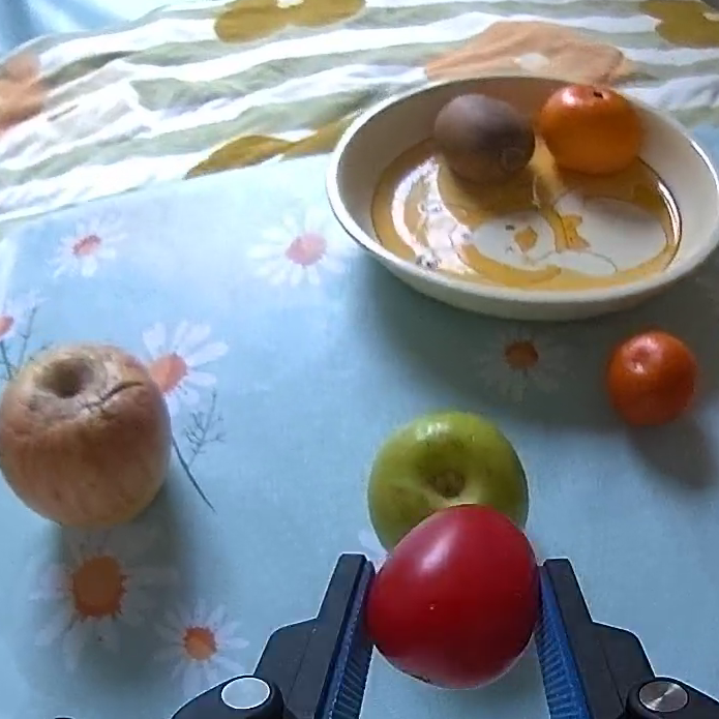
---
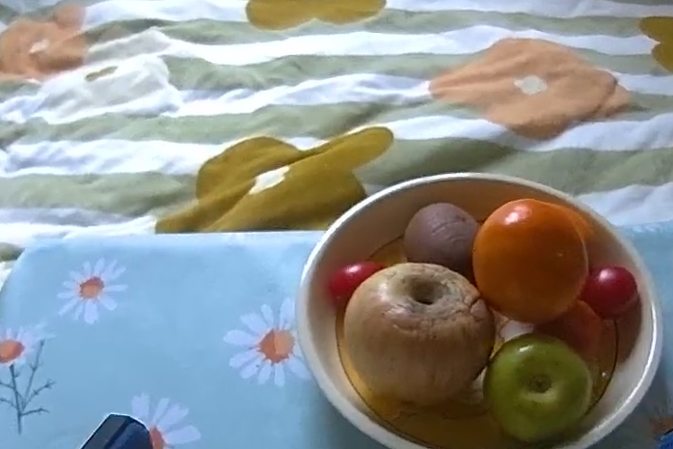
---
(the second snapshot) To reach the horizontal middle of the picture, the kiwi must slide left.
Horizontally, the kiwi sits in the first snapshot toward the right.
